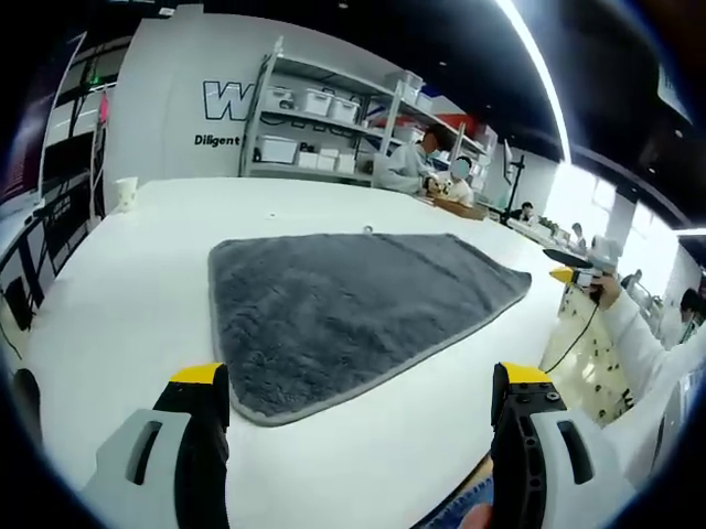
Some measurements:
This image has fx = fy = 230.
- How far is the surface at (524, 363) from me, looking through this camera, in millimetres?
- Estimated at 244 mm.
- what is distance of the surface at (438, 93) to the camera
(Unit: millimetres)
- The surface at (438, 93) sits about 3200 mm away.
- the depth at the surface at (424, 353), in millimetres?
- It's roughly 237 mm from the lens.
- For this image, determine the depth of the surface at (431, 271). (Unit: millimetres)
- Its depth is about 430 mm.
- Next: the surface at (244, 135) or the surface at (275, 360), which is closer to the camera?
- The nearer one is the surface at (275, 360).
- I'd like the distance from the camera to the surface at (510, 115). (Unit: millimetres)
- Close to 3090 mm.
